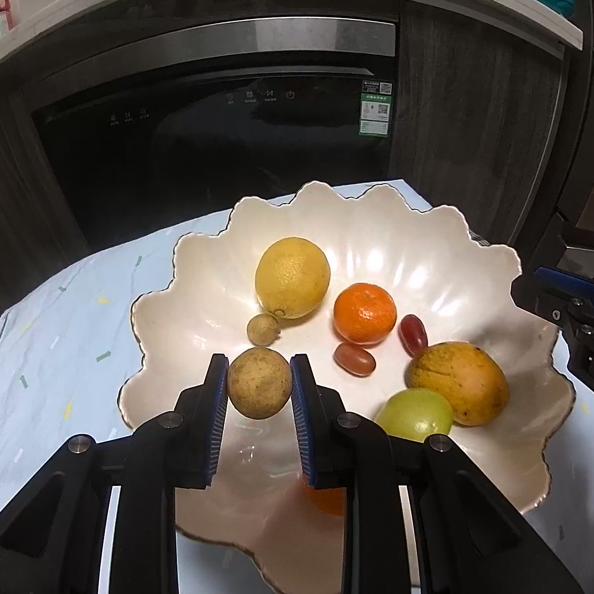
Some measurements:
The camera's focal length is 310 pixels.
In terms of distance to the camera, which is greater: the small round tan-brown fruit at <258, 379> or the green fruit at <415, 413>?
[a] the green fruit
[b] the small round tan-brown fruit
a
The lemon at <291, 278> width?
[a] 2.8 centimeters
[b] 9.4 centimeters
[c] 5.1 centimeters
c
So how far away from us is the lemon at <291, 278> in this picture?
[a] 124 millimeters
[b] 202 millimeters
b
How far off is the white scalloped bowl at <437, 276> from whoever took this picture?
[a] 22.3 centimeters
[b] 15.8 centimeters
a
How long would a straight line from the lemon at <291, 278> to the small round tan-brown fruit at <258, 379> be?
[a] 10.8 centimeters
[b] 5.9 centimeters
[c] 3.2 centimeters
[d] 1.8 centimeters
a
